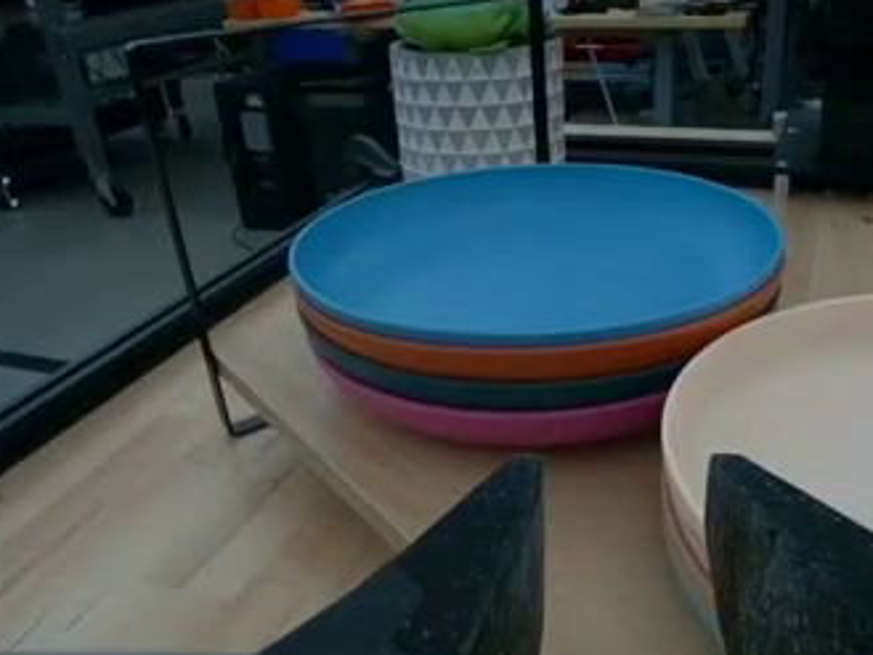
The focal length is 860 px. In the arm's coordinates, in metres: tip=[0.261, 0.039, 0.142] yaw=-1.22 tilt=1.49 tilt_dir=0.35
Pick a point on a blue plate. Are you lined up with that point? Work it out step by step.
Blue plate: at (529, 255)
Going straight down, the gripper lands: below the picture
Error right in the picture ~ -0.026 m
Error up in the picture ~ 0.299 m
Picture right, in the arm's axes = (cos(yaw), sin(yaw)) = (cos(-1.22), sin(-1.22)) = (0.344, -0.939)
Picture up, in the arm's axes = (-sin(yaw), cos(yaw)) = (0.939, 0.344)
Move = error right * picture right + error up * picture up = -0.026 * (0.344, -0.939) + 0.299 * (0.939, 0.344) = (0.272, 0.127) m
New position = tip + move = (0.261, 0.039) + (0.272, 0.127) = (0.533, 0.166) m
Length of the move = sqrt(0.272**2 + 0.127**2) = 0.300 m
Lined up (within 0.02 m)? 0.300 >= 0.02, so no
